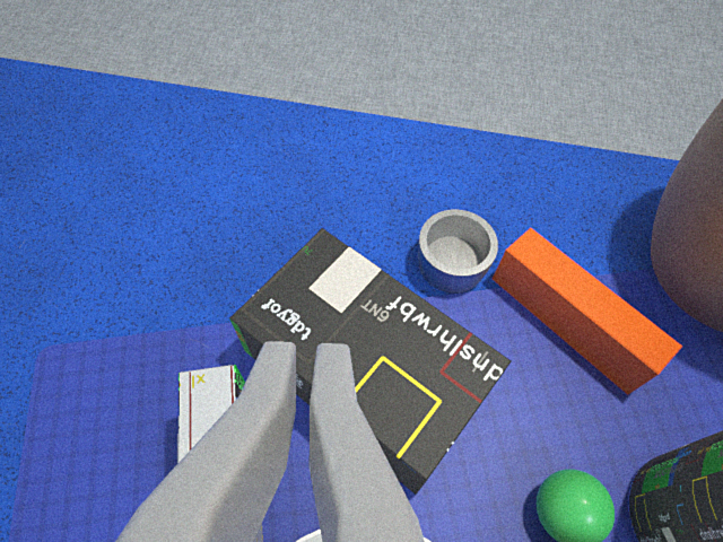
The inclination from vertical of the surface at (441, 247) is 90 deg.
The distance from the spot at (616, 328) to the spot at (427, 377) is 12.3 cm.
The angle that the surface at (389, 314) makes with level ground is 0 deg.
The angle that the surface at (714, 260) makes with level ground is 84 deg.
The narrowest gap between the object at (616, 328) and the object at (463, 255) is 0.4 cm.
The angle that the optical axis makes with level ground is 61 deg.
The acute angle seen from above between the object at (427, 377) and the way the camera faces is 52 deg.
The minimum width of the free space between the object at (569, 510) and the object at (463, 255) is 12.7 cm.
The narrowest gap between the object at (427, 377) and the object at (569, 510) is 5.1 cm.
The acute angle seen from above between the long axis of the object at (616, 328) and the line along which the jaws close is 46 deg.
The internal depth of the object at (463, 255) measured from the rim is 2.5 cm.
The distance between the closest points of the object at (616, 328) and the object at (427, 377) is 6.2 cm.
